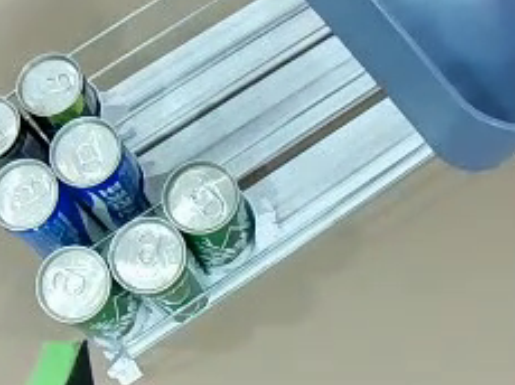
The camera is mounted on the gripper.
### Regarding the picture, is the blue can at (32,204) down or up from the blue bin at (489,36)?
Down.

### Which way must the green can at (81,298) move to reach the blue bin at (489,36), left or right?
Right.

### With the blue can at (32,204) as the goal, is the required motion of the blue bin at (489,36) to the left or to the right in the image?
Left.

### On the screen, to get to the green can at (81,298), which vertical direction does the blue can at (32,204) need to take?
Down.

### If the fingers spread to 30 mm, is the green can at (81,298) narrow enough for them? Yes or no?
No.

